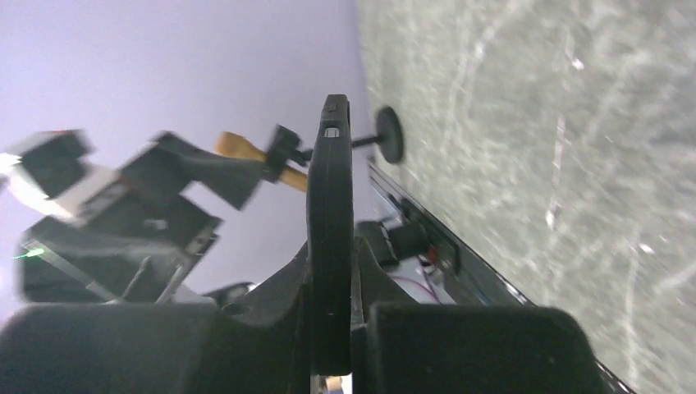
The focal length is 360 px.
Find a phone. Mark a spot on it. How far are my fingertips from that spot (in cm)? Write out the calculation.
Where the fingertips would meet: at (340, 240), depth ≈ 14.9 cm
Phone: at (329, 214), depth ≈ 9.3 cm
Ahead = object depth - fingertip depth = 9.3 - 14.9 = -5.6 cm
Right of the fingertips ≈ -0.1 cm
Down from the fingertips ≈ -1.4 cm
Distance = √(ahead² + right² + down²) = √((-5.6)² + (-0.1)² + (-1.4)²) = 5.8 cm
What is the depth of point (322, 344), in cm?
9.7
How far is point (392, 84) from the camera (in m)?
0.60
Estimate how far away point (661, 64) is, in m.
0.21
